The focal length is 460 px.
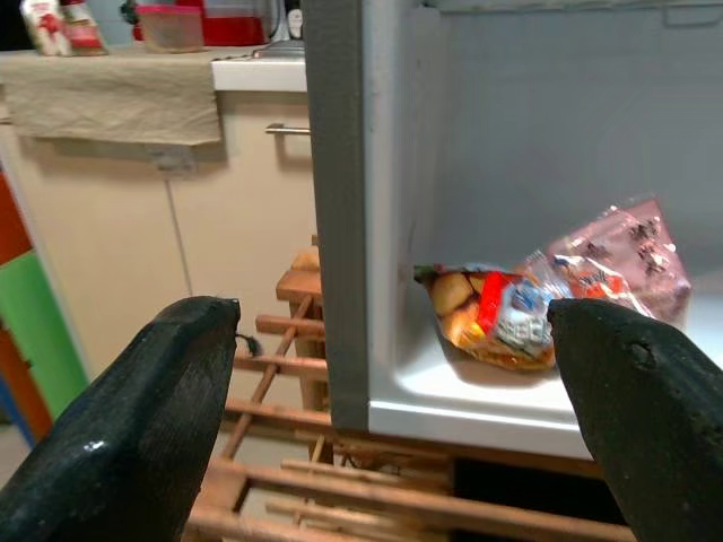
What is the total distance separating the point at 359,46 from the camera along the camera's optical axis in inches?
6.80

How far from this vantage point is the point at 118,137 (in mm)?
680

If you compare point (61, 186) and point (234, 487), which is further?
point (61, 186)

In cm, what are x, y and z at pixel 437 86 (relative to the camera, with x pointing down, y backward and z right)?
(-12.4, -31.4, 5.6)

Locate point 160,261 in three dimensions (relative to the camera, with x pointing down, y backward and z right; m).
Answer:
(-0.008, -0.816, -0.351)

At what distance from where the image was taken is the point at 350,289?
0.218m

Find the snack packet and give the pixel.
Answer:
(548, 298)

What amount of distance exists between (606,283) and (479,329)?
2.47 inches

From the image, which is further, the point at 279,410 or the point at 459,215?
the point at 459,215

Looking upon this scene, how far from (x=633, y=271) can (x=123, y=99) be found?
68.8 centimetres

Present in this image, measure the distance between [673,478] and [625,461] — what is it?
0.011m

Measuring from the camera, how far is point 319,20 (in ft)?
0.552

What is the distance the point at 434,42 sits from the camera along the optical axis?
11.34 inches

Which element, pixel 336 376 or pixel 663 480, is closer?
pixel 663 480

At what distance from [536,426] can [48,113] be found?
798mm

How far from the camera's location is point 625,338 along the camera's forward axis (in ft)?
0.245

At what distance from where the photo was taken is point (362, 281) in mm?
215

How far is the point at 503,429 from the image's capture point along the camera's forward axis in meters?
0.224
